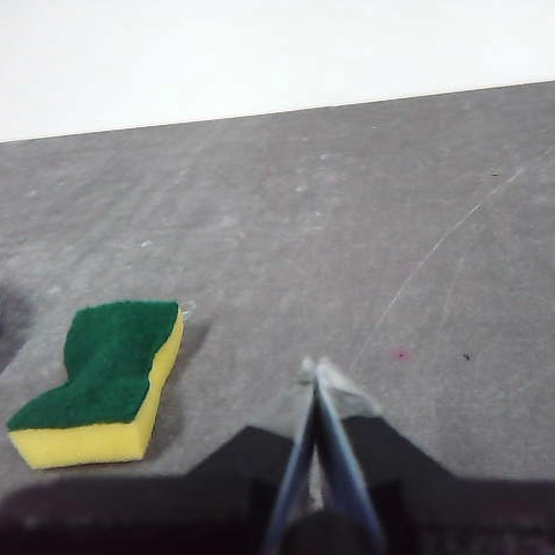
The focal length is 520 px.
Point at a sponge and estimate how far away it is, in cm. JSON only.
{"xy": [95, 419], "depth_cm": 24.7}
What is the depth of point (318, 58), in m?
0.722
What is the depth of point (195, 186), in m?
0.569
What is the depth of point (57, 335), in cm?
37.1
